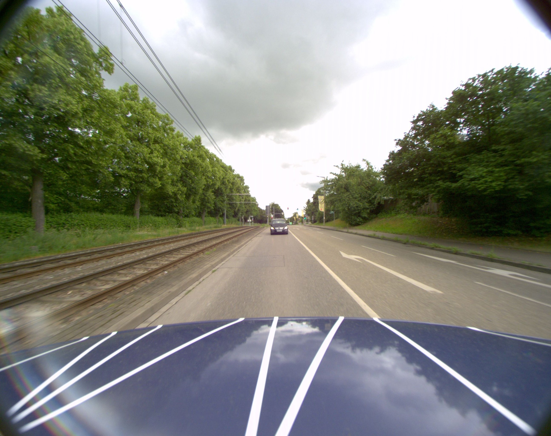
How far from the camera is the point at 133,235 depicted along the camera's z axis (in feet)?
51.7

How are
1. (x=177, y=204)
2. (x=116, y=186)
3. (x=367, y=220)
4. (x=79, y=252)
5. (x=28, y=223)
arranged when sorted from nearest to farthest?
(x=79, y=252) < (x=28, y=223) < (x=116, y=186) < (x=177, y=204) < (x=367, y=220)

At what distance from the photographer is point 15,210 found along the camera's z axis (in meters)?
12.2

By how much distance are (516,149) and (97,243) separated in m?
20.4

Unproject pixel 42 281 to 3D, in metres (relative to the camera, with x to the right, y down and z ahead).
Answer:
(-6.91, 1.80, 5.70)

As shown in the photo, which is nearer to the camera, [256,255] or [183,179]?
[256,255]

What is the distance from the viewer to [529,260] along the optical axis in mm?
6773

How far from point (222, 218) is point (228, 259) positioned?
39.2 meters

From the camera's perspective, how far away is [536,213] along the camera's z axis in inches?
349

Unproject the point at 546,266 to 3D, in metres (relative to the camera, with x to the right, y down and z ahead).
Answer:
(8.52, 1.45, 6.12)

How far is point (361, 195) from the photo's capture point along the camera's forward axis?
1063 inches

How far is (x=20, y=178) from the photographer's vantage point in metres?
10.6

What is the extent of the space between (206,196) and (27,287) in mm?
30779

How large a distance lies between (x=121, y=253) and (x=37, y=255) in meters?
2.84

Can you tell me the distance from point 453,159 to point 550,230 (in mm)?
5109

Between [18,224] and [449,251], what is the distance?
21231 millimetres

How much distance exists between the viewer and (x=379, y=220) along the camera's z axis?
80.2ft

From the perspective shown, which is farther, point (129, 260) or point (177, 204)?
point (177, 204)

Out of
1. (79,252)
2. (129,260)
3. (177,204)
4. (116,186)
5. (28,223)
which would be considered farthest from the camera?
(177,204)

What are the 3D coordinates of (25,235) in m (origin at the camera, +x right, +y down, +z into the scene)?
(-13.35, 0.84, 10.28)

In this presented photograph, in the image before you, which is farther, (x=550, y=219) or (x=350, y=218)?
(x=350, y=218)

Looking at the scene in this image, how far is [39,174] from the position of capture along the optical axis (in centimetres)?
1099

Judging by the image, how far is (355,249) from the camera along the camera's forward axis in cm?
983
